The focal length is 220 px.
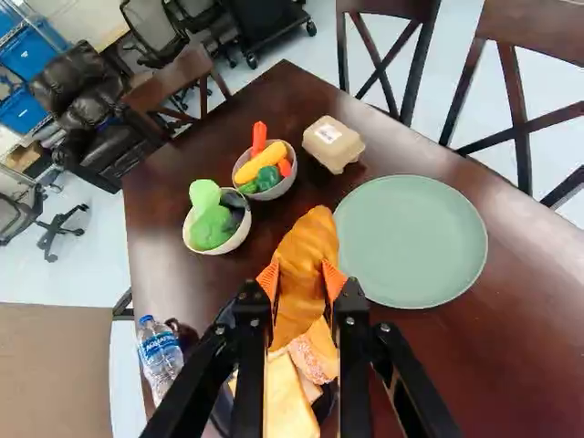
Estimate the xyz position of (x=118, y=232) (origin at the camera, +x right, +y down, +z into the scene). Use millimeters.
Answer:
(-1634, 40, 1926)

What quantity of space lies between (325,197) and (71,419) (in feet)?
2.697

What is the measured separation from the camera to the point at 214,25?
286.6cm

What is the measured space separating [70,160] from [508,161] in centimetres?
309.7

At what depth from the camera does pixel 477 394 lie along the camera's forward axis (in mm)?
276

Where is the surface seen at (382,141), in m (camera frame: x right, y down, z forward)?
(0.195, -0.204, 0.513)

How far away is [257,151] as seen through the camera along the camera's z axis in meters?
0.535

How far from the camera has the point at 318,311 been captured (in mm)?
186

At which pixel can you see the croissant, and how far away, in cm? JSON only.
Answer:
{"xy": [309, 241], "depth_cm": 19.3}

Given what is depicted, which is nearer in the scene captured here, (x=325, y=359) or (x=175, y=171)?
(x=325, y=359)

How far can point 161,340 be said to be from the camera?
0.409 metres

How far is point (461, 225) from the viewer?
36.8 cm

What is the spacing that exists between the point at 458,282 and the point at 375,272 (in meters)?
0.123

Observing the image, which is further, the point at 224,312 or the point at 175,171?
the point at 175,171

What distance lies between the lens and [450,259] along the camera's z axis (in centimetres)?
35.3

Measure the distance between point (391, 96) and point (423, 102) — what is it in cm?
92.9

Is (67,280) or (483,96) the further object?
(67,280)

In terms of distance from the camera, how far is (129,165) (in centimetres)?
203.5
